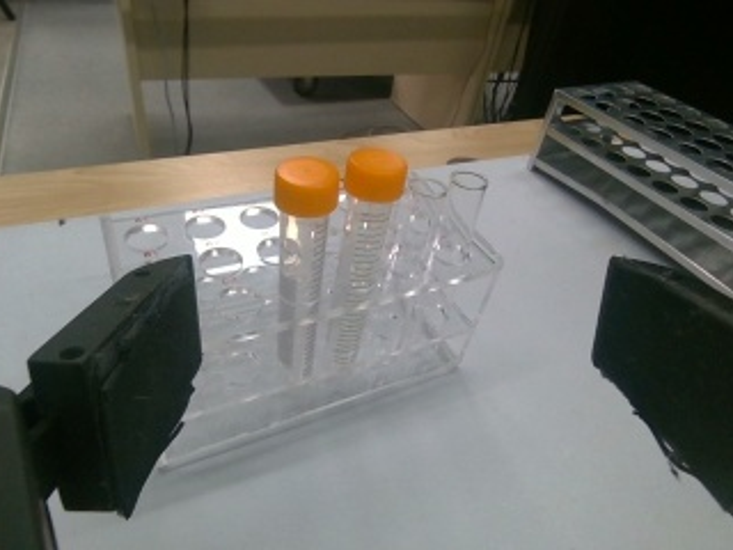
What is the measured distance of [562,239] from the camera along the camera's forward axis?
375 mm

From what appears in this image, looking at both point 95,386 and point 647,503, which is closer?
point 95,386

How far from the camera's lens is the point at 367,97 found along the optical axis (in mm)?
2368

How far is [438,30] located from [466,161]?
1305 mm

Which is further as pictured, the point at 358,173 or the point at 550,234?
the point at 550,234

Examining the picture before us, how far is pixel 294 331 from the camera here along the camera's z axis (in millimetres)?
190

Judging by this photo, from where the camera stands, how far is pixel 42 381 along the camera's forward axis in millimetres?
60

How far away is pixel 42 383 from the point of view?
0.061 metres

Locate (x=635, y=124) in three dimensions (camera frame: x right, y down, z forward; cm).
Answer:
(19.6, -11.0, 37.0)

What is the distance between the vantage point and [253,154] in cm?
44.8

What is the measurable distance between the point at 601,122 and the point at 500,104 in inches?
62.65

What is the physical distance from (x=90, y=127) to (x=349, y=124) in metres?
0.999

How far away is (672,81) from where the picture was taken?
1.136m

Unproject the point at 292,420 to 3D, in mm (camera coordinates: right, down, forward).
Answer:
(-34, 66, 226)

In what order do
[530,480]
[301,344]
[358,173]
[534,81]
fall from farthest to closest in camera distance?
1. [534,81]
2. [530,480]
3. [301,344]
4. [358,173]

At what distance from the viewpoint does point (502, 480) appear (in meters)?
0.220

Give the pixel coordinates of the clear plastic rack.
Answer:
(205, 230)

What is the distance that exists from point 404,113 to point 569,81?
0.984 m
